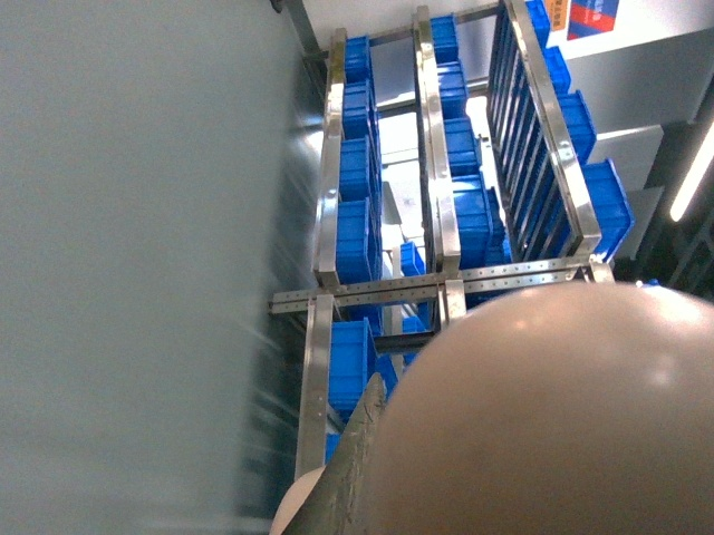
the spot at pixel 366,443 compared to the spot at pixel 553,352, nearer: The spot at pixel 553,352
true distance the spot at pixel 459,502 to the spot at pixel 577,309: 3.4 cm
distance camera to the spot at pixel 459,502: 6.2 cm
lens-to-spot at pixel 607,353 distance: 6.4 cm
the spot at pixel 515,450 depth value: 6.1 cm
the spot at pixel 553,352 / the spot at pixel 515,450 distance: 1.5 cm
depth to the spot at pixel 577,309: 7.0 cm
